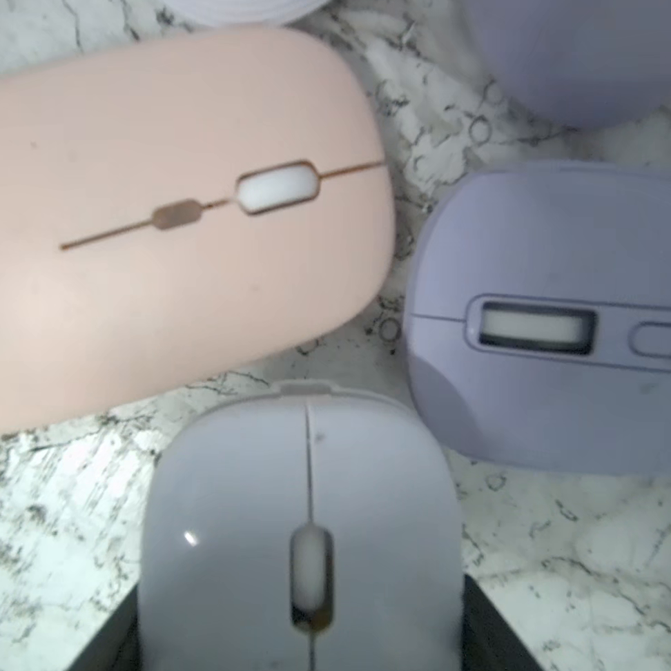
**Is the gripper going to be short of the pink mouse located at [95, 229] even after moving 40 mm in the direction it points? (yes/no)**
no

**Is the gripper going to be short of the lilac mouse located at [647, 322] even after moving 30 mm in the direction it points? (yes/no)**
no

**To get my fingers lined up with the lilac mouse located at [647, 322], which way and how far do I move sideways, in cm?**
right by 6.0 cm

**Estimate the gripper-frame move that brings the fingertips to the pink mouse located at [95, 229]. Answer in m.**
left by 0.038 m, then up by 0.069 m, then forward by 0.017 m

